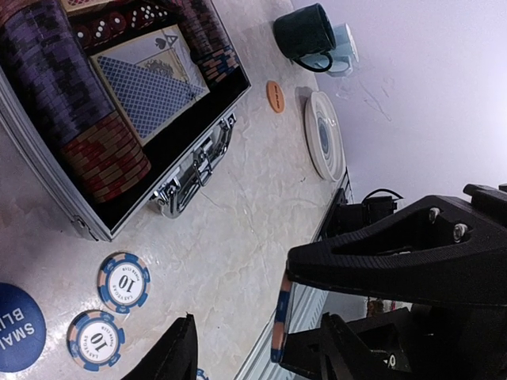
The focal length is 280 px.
in the photo, which way should the gripper shift sideways to get out of the way of the orange disc?
left

Which vertical direction in the frame gets the dark mug over to the orange disc?
down

From the dark mug, is the gripper toward the left or right edge of the image?
left

